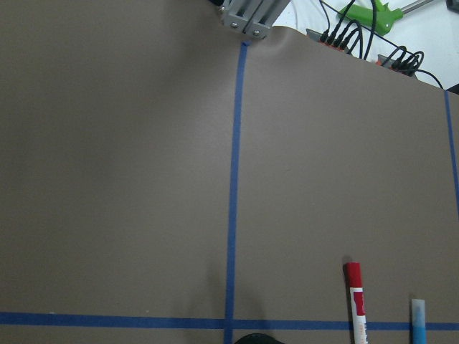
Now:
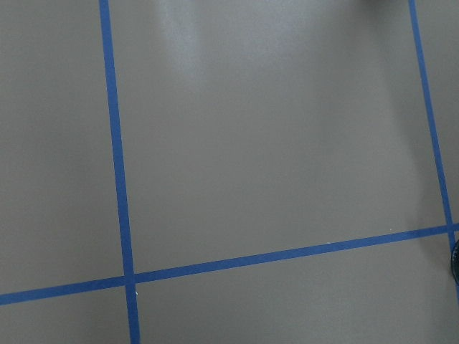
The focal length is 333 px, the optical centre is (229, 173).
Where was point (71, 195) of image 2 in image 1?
out of view
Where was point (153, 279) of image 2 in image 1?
out of view
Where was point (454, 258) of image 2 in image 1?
out of view
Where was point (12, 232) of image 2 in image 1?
out of view
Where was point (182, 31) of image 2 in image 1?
out of view
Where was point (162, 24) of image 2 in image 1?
out of view
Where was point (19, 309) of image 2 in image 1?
out of view
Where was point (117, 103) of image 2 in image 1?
out of view
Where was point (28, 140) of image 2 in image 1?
out of view
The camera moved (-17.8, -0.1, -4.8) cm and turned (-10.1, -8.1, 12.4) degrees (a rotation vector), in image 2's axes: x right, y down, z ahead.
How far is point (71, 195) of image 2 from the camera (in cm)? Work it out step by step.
In image 1: out of view, so can't triangulate
Depth ≈ 34.3 cm
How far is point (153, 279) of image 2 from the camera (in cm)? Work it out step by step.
In image 1: out of view, so can't triangulate
Depth ≈ 35.2 cm
